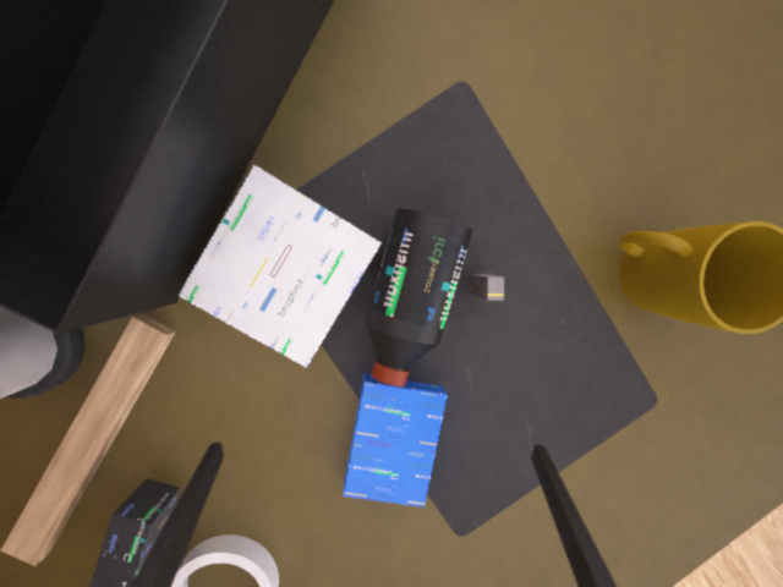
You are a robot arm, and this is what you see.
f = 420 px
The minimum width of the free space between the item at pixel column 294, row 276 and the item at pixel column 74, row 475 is 1.8 inches.
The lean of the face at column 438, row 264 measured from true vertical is 76°.
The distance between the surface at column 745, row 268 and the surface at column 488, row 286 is 8.7 inches.
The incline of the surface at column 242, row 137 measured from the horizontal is 90°.
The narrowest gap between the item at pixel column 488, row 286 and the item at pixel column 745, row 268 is 4.4 inches.
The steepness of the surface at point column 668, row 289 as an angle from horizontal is 89°.
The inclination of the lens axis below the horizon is 83°.
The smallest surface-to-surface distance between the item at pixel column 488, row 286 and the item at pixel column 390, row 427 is 3.6 inches.
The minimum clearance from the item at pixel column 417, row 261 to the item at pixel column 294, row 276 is 0.2 inches.
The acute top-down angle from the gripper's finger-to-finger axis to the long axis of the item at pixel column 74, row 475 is 60°.
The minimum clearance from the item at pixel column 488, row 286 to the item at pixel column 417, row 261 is 0.7 inches.
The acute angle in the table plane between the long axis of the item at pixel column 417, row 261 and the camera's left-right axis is 74°.
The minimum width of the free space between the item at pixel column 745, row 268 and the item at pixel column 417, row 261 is 5.1 inches.
